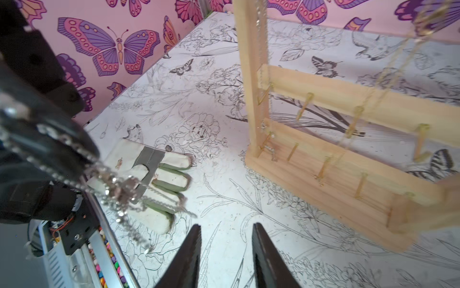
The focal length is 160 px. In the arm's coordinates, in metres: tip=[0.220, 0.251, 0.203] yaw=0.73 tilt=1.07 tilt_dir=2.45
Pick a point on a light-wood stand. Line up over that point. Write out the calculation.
Light-wood stand: pixel (387, 203)
Going straight down, the gripper lands at: (259, 247)
Error right in the picture ≈ 0.185 m
Error up in the picture ≈ 0.049 m
Picture right, in the arm's axes = (cos(yaw), sin(yaw)) = (cos(0.73), sin(0.73)) = (0.745, 0.667)
Picture up, in the arm's axes = (-sin(yaw), cos(yaw)) = (-0.667, 0.745)
Move = error right * picture right + error up * picture up = 0.185 * (0.745, 0.667) + 0.049 * (-0.667, 0.745) = (0.105, 0.160) m
Target = tip + move = (0.220, 0.251) + (0.105, 0.160) = (0.325, 0.411) m
Length of the move = sqrt(0.105^2 + 0.160^2) = 0.191 m
Lined up already (within 0.02 m)? 0.191 >= 0.02, so no
